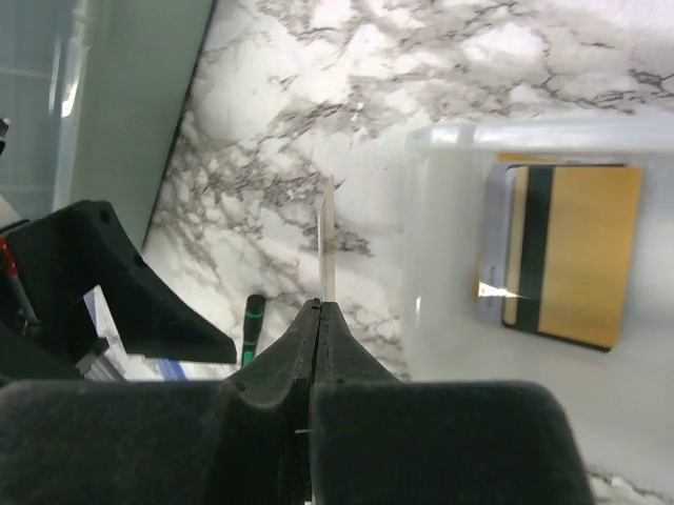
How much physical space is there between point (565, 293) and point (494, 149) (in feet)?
0.279

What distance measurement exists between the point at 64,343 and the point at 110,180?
232mm

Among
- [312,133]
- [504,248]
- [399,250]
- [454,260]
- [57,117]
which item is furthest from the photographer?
[57,117]

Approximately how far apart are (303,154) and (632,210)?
0.719 ft

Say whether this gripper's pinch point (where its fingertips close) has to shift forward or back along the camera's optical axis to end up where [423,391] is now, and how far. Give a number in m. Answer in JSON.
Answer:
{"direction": "back", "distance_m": 0.116}

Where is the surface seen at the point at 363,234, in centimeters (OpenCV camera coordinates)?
(1.7, -1.5, 29.7)

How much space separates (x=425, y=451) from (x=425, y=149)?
242 millimetres

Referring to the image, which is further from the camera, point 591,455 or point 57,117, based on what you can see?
point 57,117

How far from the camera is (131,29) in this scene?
0.316 m

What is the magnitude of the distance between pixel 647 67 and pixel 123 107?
1.231 feet

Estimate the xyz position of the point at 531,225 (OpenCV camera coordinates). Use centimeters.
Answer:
(10.3, -1.6, 22.1)

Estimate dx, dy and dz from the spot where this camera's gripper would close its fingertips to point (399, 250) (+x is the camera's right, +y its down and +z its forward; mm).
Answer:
(46, -23, 130)

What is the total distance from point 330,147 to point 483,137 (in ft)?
0.380

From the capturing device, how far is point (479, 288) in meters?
0.247

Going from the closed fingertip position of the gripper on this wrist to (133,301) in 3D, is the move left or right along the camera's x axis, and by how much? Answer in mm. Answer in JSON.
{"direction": "left", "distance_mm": 116}

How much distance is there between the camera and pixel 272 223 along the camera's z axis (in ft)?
1.188

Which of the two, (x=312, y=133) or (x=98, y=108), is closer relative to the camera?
(x=312, y=133)

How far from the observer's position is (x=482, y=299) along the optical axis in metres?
0.246

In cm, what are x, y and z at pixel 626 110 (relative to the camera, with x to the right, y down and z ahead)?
(13.0, -6.6, 18.5)

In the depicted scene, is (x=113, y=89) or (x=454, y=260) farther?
(x=113, y=89)

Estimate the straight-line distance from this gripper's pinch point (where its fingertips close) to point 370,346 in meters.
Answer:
0.172

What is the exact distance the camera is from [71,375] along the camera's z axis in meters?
0.182

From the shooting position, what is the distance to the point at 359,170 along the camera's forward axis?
0.951 ft

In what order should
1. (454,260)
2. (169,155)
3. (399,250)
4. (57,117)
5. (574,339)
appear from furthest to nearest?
(169,155), (57,117), (399,250), (454,260), (574,339)

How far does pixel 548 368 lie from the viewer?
228 mm

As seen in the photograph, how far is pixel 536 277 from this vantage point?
0.222 metres

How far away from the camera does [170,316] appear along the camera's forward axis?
0.795 feet
